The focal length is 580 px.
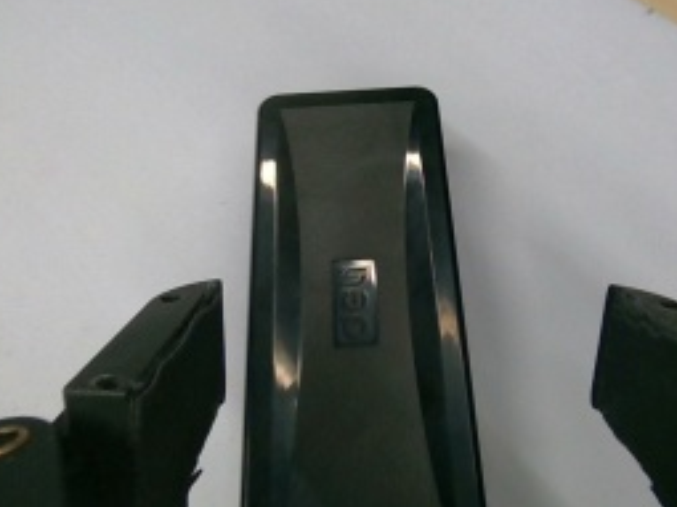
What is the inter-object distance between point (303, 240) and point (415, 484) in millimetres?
59

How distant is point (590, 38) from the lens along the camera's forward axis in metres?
0.193

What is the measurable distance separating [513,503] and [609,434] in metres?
0.030

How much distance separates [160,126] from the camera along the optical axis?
19.0 cm

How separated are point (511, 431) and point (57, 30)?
205 mm

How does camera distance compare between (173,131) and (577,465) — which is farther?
(173,131)

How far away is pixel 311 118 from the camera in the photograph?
0.150 meters

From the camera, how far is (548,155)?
17.4 cm

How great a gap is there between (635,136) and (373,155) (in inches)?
3.50

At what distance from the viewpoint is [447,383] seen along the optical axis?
0.118 m

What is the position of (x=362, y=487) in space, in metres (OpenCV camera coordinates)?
(0.005, 0.046, 0.110)

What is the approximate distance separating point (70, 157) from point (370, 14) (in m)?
0.112

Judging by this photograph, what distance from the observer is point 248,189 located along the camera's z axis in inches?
6.94

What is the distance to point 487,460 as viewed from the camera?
13.7cm

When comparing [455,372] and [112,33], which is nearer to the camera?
[455,372]

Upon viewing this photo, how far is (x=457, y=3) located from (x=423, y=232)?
0.363 ft

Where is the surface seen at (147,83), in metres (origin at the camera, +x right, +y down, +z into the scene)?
(-0.064, -0.057, 0.198)

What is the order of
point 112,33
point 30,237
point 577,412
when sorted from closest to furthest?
point 577,412 → point 30,237 → point 112,33

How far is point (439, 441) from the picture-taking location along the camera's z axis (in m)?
0.113

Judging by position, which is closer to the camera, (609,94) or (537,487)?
(537,487)

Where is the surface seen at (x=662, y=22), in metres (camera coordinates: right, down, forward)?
(0.109, -0.078, 0.194)

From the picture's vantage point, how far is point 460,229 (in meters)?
0.165

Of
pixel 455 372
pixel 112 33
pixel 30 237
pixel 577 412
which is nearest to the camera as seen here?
pixel 455 372
